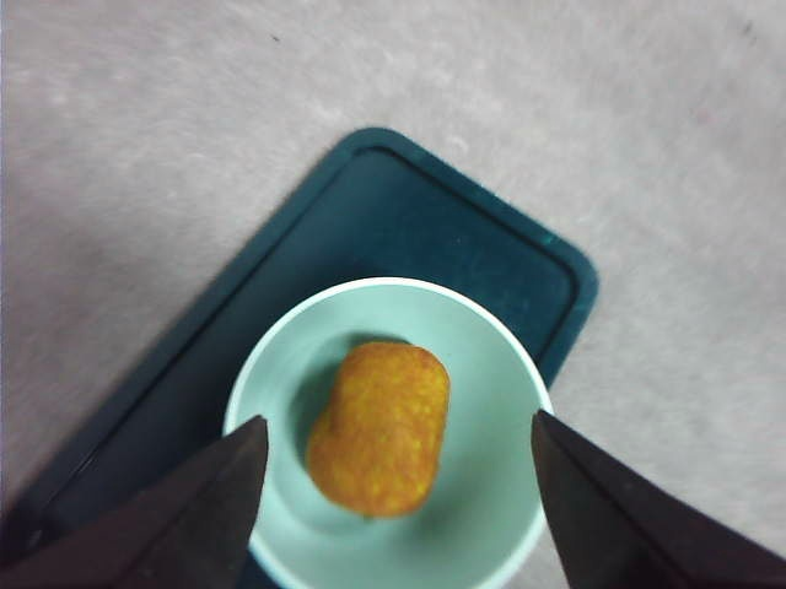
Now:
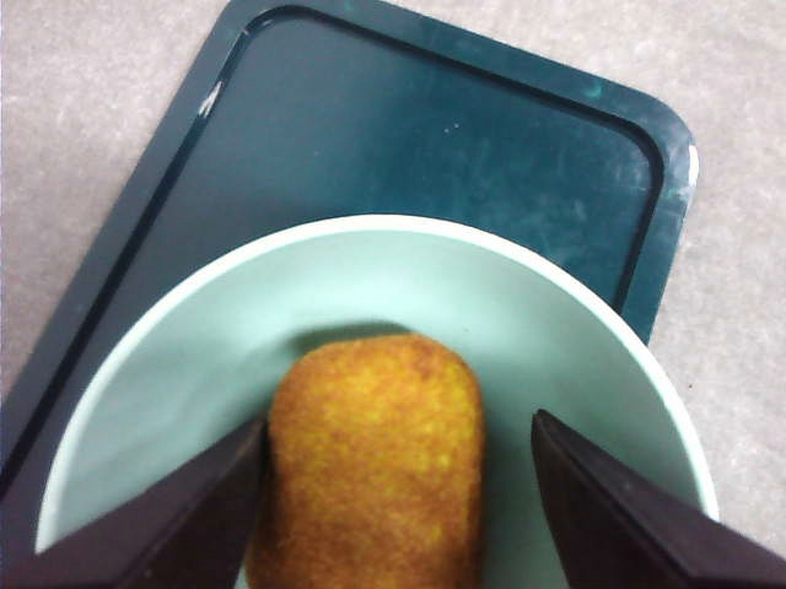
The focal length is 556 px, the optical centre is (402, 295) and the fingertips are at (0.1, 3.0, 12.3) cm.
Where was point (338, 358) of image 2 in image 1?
[381, 349]
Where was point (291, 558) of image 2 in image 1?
[343, 439]
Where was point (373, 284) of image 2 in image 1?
[406, 316]
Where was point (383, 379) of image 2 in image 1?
[404, 363]
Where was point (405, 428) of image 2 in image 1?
[411, 389]
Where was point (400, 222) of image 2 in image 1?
[426, 285]
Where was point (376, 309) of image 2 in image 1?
[402, 331]
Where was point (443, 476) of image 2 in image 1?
[426, 416]
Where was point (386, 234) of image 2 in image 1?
[418, 290]
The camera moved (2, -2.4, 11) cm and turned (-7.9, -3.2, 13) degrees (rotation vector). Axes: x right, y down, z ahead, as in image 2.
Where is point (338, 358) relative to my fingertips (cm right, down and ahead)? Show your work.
Same point in image 1: (381, 349)
Lens distortion: small
Without the rotation = (381, 349) rotated by (7.9, 3.2, -13) degrees = (416, 273)
Disparity in y = 273 - 358 = -85 px
Pixels from centre = 273 - 295 = -22 px
Depth = (focal length * move down - pixels from centre * move ahead) / disparity = (556 * (-2.4) - (-22) * 11) / (-85) = (-1334.4 - (-242)) / (-85) = -1092.4 / (-85) = 12.9 cm
Right of the camera = (x - centre x) * depth / focal length = (338 - 402) * 12.9 / 556 = -1.5 cm
Down from the camera = (y - centre y) * depth / focal length = (358 - 295) * 12.9 / 556 = 1.5 cm
From the fingertips = (right, down, depth) - fingertips = (-1.5, 1.5, 12.9) - (0.1, 3.0, 12.3) = (-1.6, -1.5, 0.6) cm
Between the fingers? maybe
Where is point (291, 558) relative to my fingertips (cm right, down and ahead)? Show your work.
Same point in image 1: (343, 439)
Lens distortion: small
Without the rotation = (343, 439) rotated by (7.9, 3.2, -13) degrees = (400, 366)
Disparity in y = 366 - 558 = -192 px
Pixels from centre = 366 - 295 = 71 px
Depth = (focal length * move down - pixels from centre * move ahead) / disparity = (556 * (-2.4) - 71 * 11) / (-192) = (-1334.4 - 781) / (-192) = -2115.4 / (-192) = 11.0 cm
Right of the camera = (x - centre x) * depth / focal length = (291 - 402) * 11.0 / 556 = -2.2 cm
Down from the camera = (y - centre y) * depth / focal length = (558 - 295) * 11.0 / 556 = 5.2 cm
From the fingertips = (right, down, depth) - fingertips = (-2.2, 5.2, 11.0) - (0.1, 3.0, 12.3) = (-2.3, 2.2, -1.3) cm
Between the fingers? maybe
